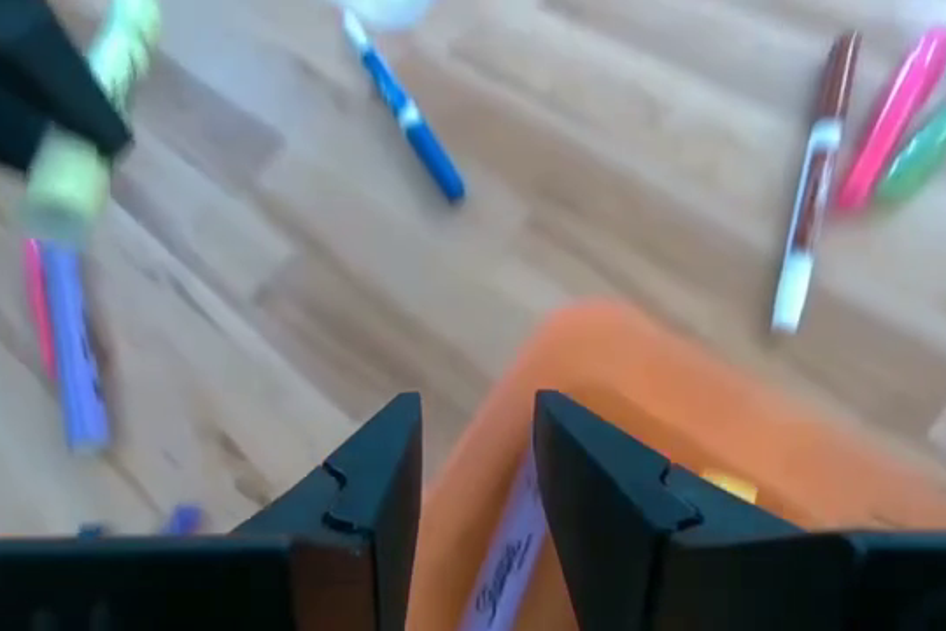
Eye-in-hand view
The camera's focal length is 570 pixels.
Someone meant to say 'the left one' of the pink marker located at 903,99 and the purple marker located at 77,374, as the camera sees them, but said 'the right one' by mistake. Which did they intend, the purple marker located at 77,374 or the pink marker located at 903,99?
the purple marker
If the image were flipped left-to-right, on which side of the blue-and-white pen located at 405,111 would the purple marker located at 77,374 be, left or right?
right
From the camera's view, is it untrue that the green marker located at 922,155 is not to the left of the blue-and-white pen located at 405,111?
no
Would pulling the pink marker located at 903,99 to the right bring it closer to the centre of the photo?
no
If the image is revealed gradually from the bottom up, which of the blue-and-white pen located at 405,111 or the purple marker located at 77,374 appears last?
the blue-and-white pen
